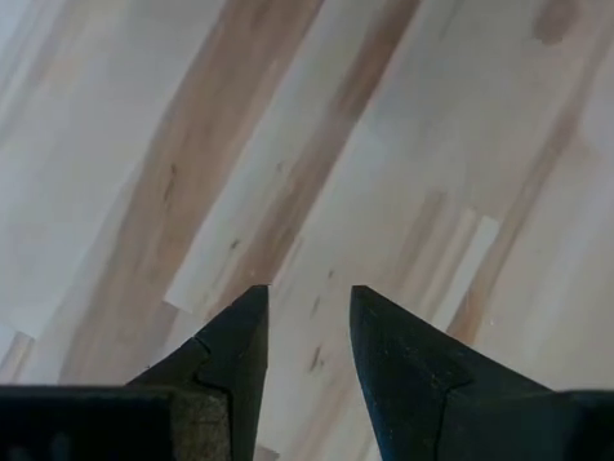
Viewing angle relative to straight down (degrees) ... 5
